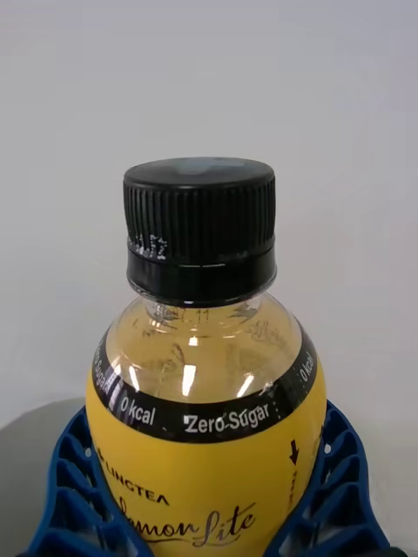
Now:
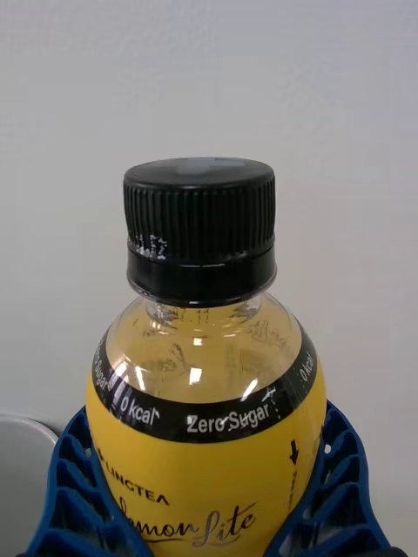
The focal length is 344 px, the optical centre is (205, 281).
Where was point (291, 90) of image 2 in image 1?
[272, 151]
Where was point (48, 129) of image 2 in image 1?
[115, 184]
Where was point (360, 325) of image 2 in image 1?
[336, 300]
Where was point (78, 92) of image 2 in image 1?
[135, 160]
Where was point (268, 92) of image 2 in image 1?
[258, 153]
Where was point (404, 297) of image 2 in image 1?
[364, 278]
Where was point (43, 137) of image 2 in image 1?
[112, 189]
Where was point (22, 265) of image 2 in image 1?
[95, 277]
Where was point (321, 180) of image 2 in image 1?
[298, 205]
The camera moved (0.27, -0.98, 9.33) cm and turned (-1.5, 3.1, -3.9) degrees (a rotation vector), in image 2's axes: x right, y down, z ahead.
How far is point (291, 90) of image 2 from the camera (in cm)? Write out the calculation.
In image 1: (272, 151)
Lens distortion: small
Without the rotation = (272, 151) rotated by (1.5, -3.1, 3.9) degrees = (262, 146)
Parallax in y = 146 - 90 = 56 px
Pixels from centre = 146 - 281 = -135 px
Depth = (focal length * move down - pixels from centre * move ahead) / parallax = (344 * (-0.98) - (-135) * 9.33) / 56 = (-337.12 - (-1259.55)) / 56 = 922.43 / 56 = 16.5 cm
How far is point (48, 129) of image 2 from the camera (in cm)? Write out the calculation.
In image 1: (115, 184)
Lens distortion: small
Without the rotation = (115, 184) rotated by (1.5, -3.1, 3.9) degrees = (101, 166)
Parallax in x = 101 - 48 = 53 px
Pixels from centre = 101 - 205 = -104 px
Depth = (focal length * move right - pixels from centre * move ahead) / parallax = (344 * 0.27 - (-104) * 9.33) / 53 = (92.88 - (-970.32)) / 53 = 1063.2 / 53 = 20.1 cm
